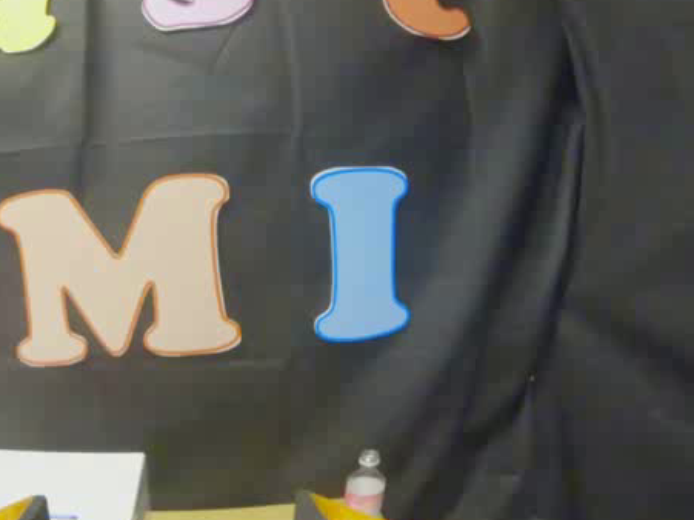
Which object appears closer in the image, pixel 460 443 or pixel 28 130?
pixel 28 130

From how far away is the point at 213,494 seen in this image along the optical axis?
0.73m

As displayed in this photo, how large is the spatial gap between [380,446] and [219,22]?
858 mm

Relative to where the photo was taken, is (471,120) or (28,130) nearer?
(28,130)

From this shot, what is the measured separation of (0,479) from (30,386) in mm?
282

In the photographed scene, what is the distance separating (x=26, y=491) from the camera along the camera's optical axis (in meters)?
0.38

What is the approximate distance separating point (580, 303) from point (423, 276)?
0.31 metres

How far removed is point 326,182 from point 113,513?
1.920 ft

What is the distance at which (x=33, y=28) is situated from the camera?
2.006 ft

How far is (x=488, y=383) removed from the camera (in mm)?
849

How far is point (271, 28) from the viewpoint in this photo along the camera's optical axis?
28.29 inches

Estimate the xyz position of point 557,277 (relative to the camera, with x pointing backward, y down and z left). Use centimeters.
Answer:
(-83.0, 2.6, -39.2)

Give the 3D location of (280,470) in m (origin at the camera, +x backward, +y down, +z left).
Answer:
(-0.765, 0.408, 0.092)

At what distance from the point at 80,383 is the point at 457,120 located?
807 millimetres

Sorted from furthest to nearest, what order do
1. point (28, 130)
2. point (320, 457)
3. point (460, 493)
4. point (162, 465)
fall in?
point (460, 493), point (320, 457), point (162, 465), point (28, 130)

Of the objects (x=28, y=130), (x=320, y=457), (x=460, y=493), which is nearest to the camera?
(x=28, y=130)

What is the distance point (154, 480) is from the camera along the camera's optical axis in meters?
0.70

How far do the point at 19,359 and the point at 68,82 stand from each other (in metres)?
0.53

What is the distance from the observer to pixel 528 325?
2.771ft

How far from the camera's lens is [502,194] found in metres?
0.80

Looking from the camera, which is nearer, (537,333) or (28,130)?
(28,130)

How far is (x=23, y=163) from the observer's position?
24.40 inches

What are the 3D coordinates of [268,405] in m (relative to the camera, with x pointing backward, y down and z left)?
(-0.750, 0.267, 0.118)
